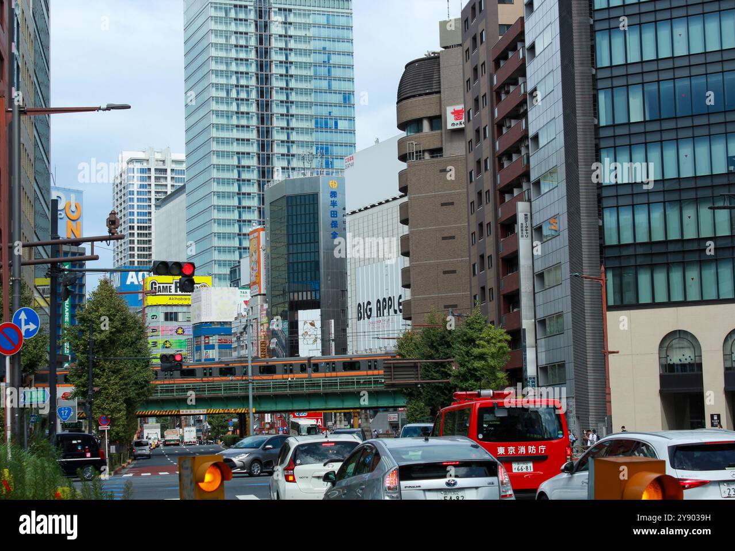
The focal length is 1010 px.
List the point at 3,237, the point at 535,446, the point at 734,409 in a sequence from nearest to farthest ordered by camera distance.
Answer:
the point at 535,446
the point at 3,237
the point at 734,409

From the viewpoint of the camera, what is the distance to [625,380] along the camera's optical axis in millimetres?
60040

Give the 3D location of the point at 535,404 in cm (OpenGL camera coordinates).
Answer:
(321, -247, -1932)

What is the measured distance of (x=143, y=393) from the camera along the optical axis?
64.5m

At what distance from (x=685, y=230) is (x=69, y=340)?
37115 mm

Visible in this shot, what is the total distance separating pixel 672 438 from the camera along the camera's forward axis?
1135 cm

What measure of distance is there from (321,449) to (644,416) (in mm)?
44583

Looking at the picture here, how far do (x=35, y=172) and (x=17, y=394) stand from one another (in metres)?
53.0

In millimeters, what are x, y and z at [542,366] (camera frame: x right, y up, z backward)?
(12296, -6391, -71032)

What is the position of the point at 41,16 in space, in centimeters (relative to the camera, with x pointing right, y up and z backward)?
(-2509, 1996, -7762)

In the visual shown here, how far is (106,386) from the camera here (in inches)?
2352

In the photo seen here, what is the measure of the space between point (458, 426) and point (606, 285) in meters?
43.5

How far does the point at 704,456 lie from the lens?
433 inches

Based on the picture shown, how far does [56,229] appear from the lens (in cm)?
3479

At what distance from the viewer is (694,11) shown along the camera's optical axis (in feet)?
199

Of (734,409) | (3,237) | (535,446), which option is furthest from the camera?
(734,409)

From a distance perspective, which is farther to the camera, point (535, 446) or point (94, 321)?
point (94, 321)

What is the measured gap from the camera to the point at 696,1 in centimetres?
6046

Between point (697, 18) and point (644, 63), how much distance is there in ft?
12.8

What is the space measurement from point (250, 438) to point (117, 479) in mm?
5660

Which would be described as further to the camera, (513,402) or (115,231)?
(115,231)

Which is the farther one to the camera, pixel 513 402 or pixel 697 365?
pixel 697 365

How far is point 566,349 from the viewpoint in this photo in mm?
65721
